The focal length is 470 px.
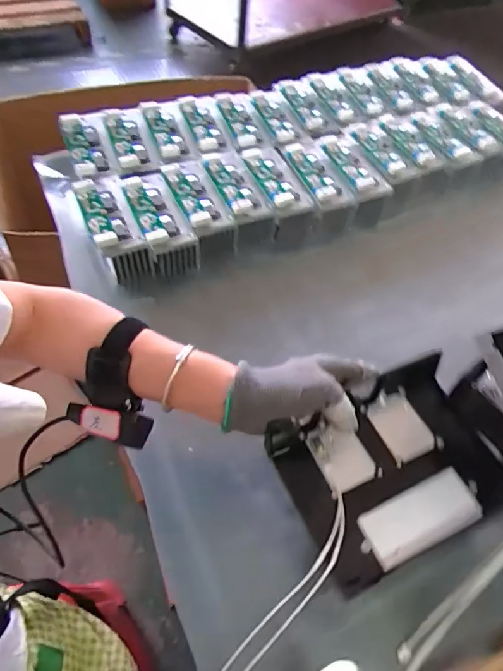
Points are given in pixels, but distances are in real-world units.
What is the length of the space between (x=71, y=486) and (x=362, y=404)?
0.934m

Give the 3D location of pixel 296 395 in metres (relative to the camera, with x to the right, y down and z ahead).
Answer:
(0.033, 0.045, 0.353)

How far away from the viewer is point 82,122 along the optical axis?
2.198ft

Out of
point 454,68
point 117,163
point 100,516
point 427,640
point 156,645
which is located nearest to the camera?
point 427,640

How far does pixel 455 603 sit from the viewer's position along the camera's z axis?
13.82 inches

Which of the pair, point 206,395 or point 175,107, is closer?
point 206,395

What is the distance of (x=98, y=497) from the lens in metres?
1.121

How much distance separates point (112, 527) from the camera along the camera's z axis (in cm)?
108.9

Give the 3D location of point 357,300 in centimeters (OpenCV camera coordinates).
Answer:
(13.2, -4.4, 58.7)

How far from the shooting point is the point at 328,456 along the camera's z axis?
0.402m

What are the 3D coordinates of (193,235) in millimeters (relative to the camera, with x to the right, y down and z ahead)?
(-69, -119, 560)

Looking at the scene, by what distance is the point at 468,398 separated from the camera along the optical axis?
0.440m

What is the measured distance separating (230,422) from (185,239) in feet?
0.879

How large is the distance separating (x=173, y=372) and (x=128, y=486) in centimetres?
85.6

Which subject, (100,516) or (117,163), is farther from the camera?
(100,516)

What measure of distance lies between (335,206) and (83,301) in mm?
360

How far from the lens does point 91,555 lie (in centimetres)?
104.9

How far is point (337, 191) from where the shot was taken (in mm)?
610

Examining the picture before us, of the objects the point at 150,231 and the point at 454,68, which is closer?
the point at 150,231

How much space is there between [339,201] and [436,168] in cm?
18.1

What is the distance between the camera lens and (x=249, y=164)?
2.084 feet

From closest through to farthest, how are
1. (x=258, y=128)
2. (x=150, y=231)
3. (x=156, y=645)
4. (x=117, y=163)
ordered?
(x=150, y=231) → (x=117, y=163) → (x=258, y=128) → (x=156, y=645)

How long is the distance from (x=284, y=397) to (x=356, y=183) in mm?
372
